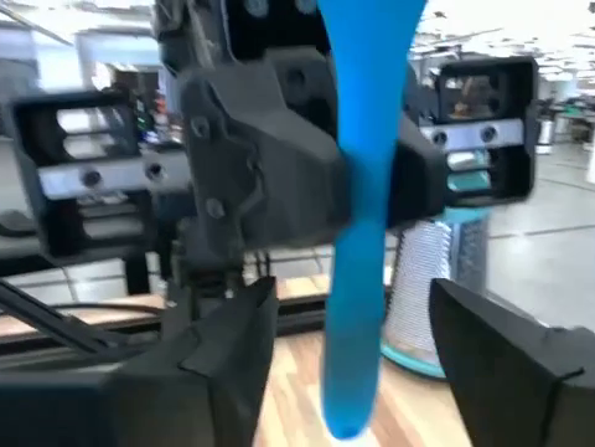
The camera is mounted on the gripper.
Of the spot at (429,412) and the spot at (497,360), the one sitting further away is the spot at (429,412).
Of the spot at (82,411) and the spot at (520,263), the one sitting further away is the spot at (520,263).
Of the spot at (223,121) and the spot at (444,114), the one sitting further away is the spot at (444,114).
Measured from the camera, the spot at (57,40) is four hundred thirty-one centimetres away.
Measured in 3D, the distance from the spot at (429,412) to the spot at (497,360) is forty centimetres.
